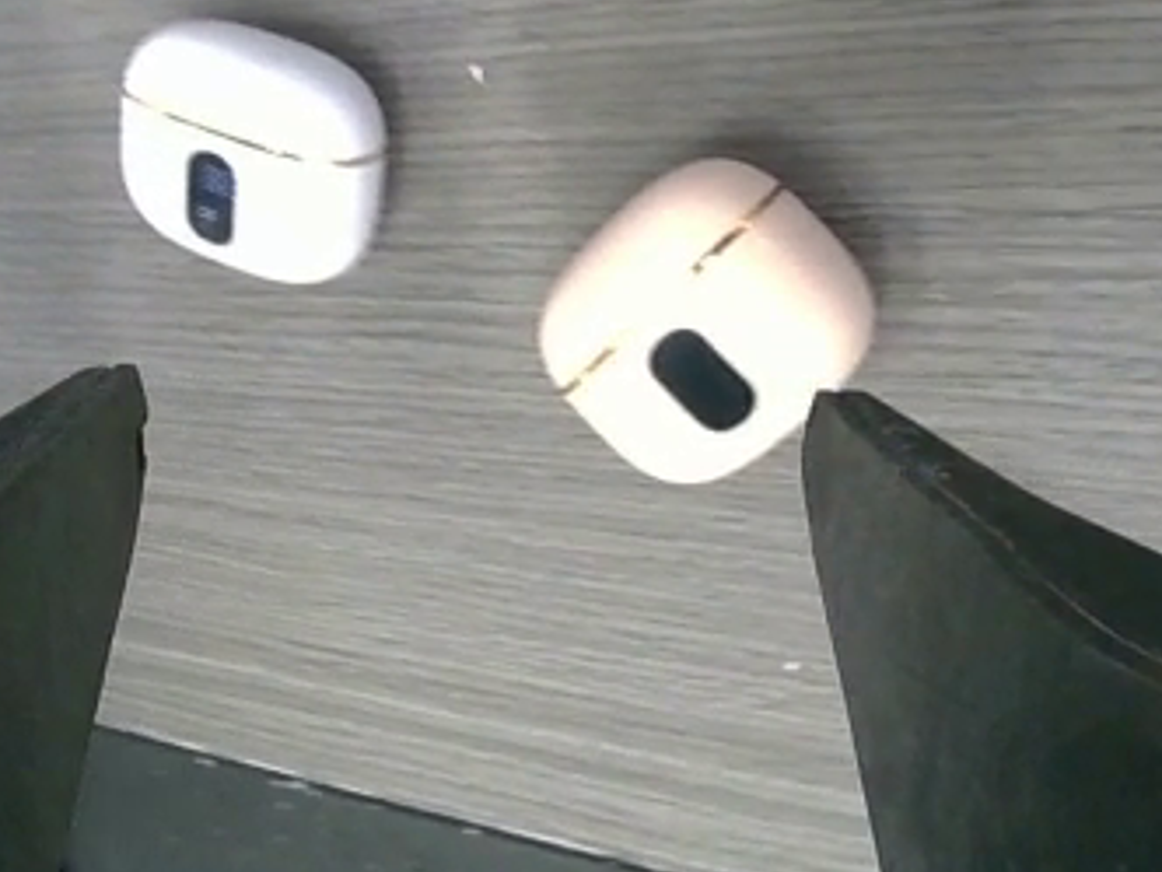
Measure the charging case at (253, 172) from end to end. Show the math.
Actual size: about 4.5 cm
Edge pixels: (253, 29), (253, 274)
Apparent size = 274 - 29 = 245 px
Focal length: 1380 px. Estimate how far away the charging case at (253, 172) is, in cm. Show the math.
Distance from the camera = focal length * actual size / apparent size = 1380 * 4.5 / 245 = 25.3 cm
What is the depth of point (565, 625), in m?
0.276
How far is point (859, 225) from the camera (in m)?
0.219
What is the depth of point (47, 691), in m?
0.120
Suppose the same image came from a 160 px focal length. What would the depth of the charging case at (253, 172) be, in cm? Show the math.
Distance from the camera = focal length * actual size / apparent size = 160 * 4.5 / 245 = 2.9 cm
